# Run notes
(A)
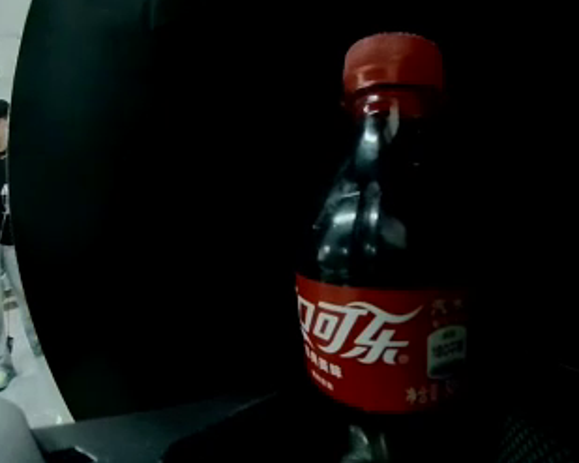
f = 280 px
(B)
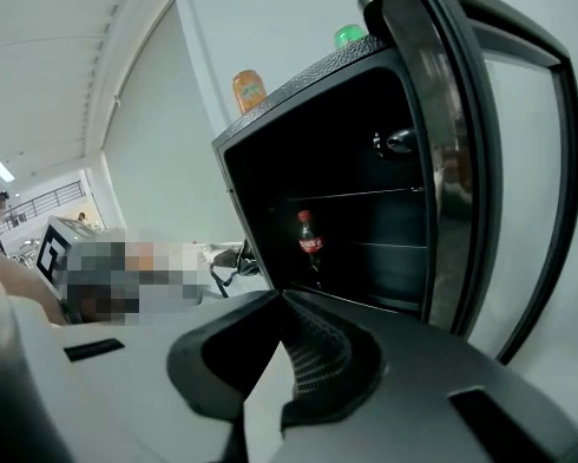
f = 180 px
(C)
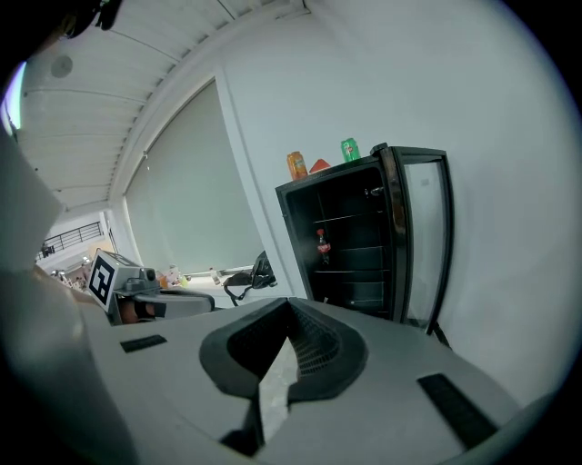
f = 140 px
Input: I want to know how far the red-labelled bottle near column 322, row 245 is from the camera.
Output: 0.602 meters
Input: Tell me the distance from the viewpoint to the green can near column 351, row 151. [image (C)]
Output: 0.455 meters
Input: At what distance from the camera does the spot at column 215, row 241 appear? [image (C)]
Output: 1.266 meters
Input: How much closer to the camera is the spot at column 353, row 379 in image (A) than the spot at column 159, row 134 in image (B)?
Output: 1.000 meters
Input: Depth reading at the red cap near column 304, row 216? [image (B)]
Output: 0.428 meters
